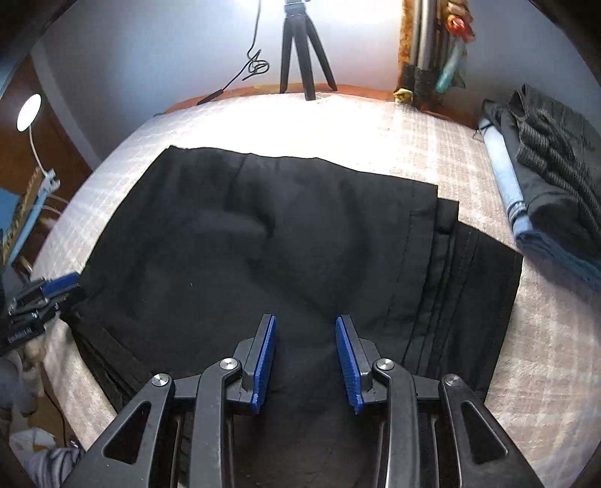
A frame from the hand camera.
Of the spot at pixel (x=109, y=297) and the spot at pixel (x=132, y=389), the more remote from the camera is the spot at pixel (x=109, y=297).
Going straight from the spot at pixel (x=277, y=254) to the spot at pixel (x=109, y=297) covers 13 centimetres.
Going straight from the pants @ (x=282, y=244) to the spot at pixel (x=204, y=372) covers 9 centimetres.
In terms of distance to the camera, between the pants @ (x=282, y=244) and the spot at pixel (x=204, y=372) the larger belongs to the pants @ (x=282, y=244).
